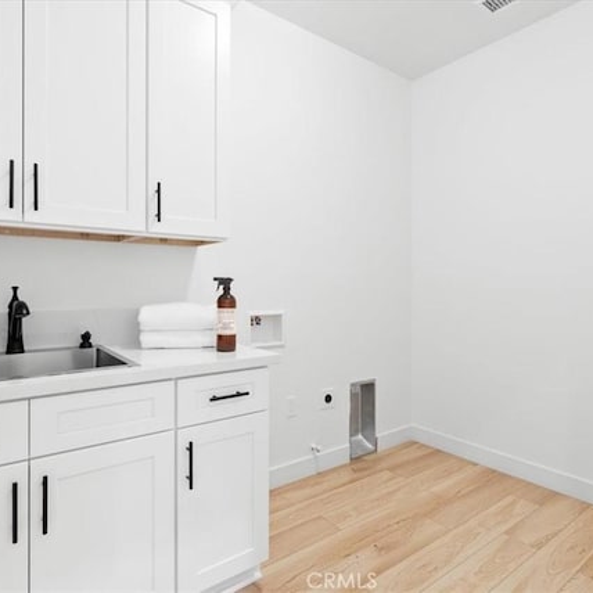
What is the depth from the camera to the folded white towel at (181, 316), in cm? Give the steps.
Opposite edges: (137, 316), (216, 316)
Actual span parallel to the image plane ~ 33.4 cm
Span in the image = 216 - 137 = 79 px
Focal length ~ 440 px
Depth = focal length * actual span / span in the image = 440 * 33.4 / 79 = 186.0 cm
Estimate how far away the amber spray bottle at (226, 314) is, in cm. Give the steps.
Opposite edges: (225, 276), (227, 352)
Actual span parallel to the image plane ~ 29.4 cm
Span in the image = sqrt((227 - 225)**2 + (352 - 276)**2) = 76 px
Depth = focal length * actual span / span in the image = 440 * 29.4 / 76 = 170.2 cm
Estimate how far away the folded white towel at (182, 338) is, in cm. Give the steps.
Opposite edges: (138, 340), (215, 339)
Actual span parallel to the image plane ~ 31.5 cm
Span in the image = sqrt((215 - 138)**2 + (340 - 339)**2) = 77 px
Depth = focal length * actual span / span in the image = 440 * 31.5 / 77 = 180.0 cm
